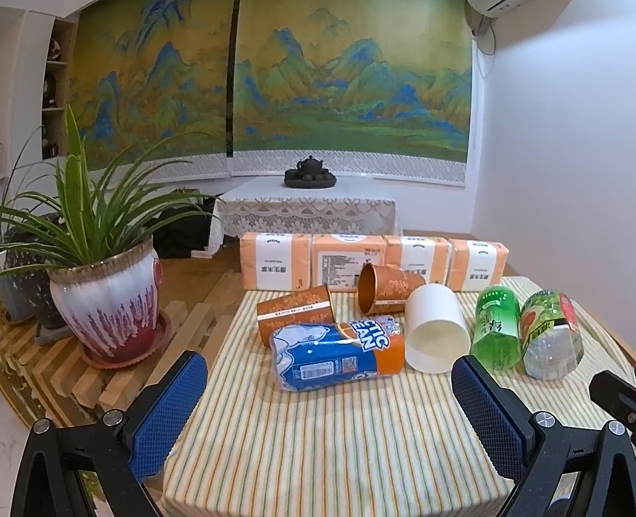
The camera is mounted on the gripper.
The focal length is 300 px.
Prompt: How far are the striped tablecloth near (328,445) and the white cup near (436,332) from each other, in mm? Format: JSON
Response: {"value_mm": 156}

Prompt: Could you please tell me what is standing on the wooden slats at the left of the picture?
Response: It is a leafy green plant in a white and dark red pot.

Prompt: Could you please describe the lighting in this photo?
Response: Bright and fairly even.

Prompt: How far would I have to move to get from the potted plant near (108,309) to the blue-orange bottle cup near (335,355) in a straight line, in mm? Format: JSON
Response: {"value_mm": 250}

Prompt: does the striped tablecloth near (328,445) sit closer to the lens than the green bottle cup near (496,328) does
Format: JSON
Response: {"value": true}

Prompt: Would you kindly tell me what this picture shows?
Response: A robot gripper is facing a cloth-covered table with cups, bottle-like containers and wrapped packs on it, with a potted plant to the left and landscape artwork behind.

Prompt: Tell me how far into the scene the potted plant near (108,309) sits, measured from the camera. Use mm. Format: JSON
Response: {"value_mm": 265}

